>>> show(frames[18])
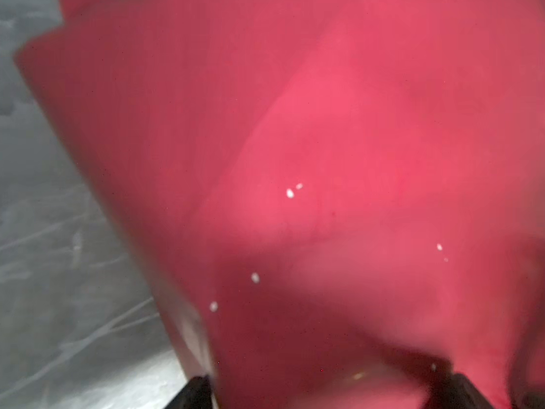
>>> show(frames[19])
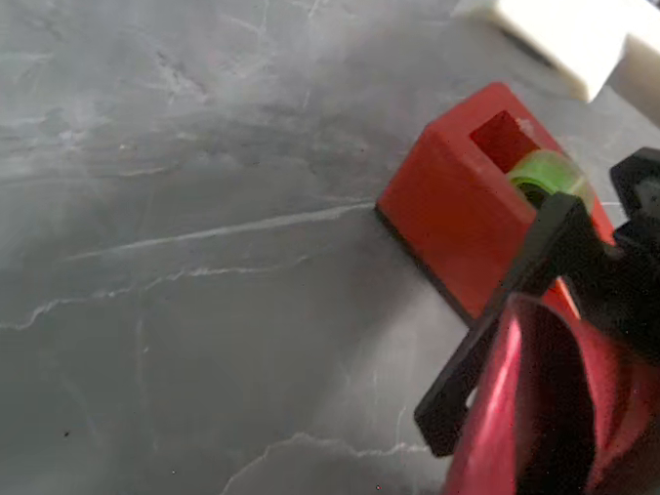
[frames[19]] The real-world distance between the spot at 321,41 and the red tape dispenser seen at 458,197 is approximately 145 mm.
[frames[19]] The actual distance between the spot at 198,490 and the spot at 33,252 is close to 107 mm.
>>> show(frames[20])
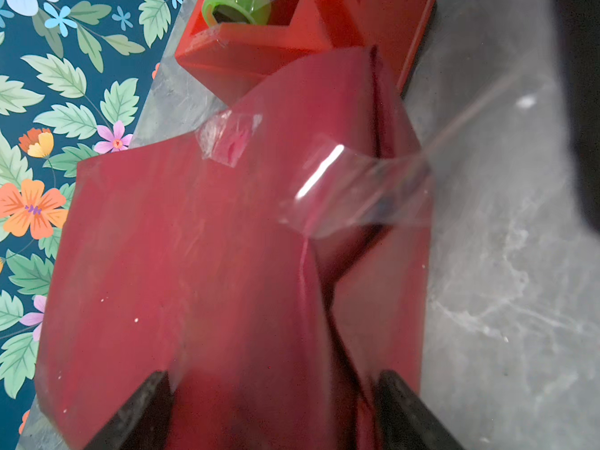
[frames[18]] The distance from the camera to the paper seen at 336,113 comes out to 65 mm.
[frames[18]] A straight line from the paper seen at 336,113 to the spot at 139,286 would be 98 mm long.
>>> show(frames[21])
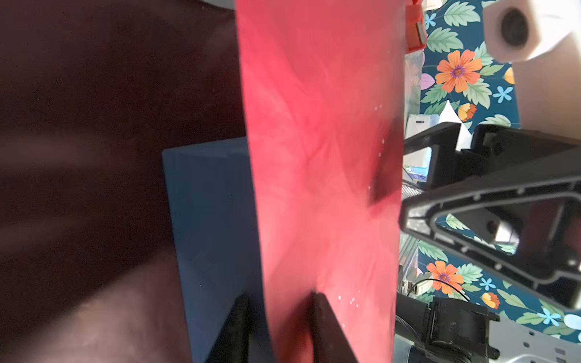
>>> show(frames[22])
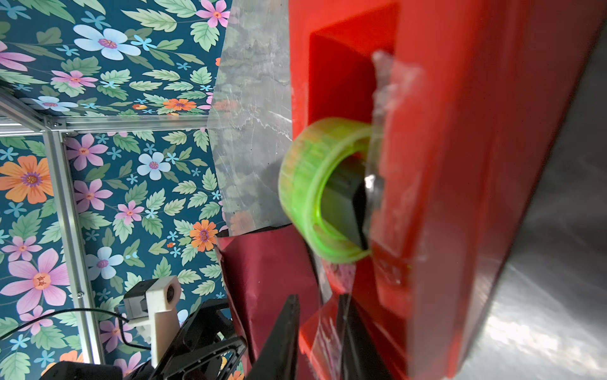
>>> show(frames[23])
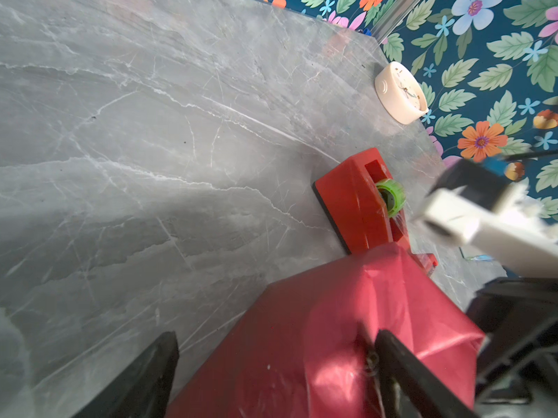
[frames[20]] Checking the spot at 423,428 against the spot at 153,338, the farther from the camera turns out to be the spot at 153,338.
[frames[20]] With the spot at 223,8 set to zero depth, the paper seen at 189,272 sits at -63 mm.
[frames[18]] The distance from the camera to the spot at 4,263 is 118 mm.
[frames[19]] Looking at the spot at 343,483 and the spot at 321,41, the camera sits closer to the spot at 343,483.
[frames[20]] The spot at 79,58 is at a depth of 392 mm.
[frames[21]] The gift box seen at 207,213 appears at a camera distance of 96 mm.
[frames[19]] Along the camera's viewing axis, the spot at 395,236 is 327 mm out.
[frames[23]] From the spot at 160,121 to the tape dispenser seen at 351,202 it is 210 mm.
